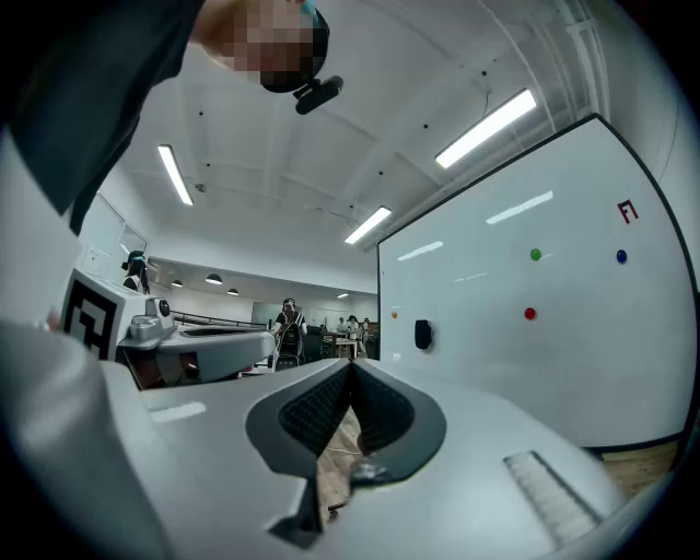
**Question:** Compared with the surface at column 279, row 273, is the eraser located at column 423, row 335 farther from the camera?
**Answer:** no

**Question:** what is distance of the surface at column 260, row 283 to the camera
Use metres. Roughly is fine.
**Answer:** About 5.26m from the camera.

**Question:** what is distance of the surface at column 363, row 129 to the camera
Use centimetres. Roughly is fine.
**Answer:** I'd estimate 180cm.

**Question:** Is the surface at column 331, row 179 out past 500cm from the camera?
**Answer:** no

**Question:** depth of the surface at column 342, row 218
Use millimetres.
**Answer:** Somewhere near 3824mm.

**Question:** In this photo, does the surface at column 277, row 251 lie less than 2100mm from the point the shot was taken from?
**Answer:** no

